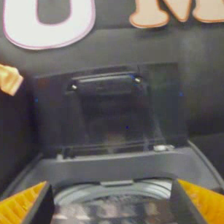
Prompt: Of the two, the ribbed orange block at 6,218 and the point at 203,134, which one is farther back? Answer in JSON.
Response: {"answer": "point at 203,134"}

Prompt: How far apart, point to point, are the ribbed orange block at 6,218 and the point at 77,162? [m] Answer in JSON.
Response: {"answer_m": 0.450}

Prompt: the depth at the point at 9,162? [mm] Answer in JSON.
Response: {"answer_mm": 438}

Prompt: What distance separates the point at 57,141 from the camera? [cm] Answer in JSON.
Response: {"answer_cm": 59.5}

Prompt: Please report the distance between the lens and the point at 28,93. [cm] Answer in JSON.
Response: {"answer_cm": 59.0}

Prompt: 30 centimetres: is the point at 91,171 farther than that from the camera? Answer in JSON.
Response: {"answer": true}

